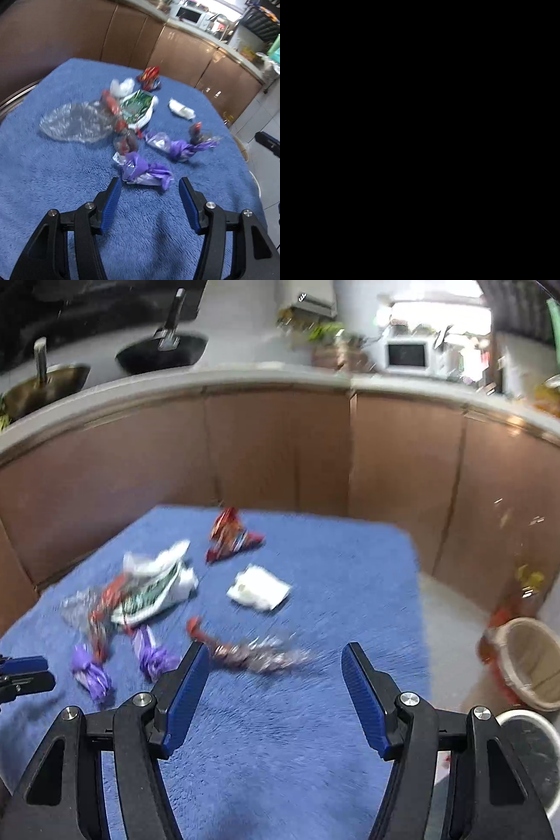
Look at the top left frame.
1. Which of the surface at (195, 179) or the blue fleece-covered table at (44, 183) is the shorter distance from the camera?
blue fleece-covered table at (44, 183)
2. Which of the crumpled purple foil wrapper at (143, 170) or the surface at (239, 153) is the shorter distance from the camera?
crumpled purple foil wrapper at (143, 170)
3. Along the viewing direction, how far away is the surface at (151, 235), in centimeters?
13.1
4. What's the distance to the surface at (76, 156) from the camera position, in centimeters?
17.4
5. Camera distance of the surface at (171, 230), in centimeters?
14.0
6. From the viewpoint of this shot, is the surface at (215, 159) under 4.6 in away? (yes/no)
No.
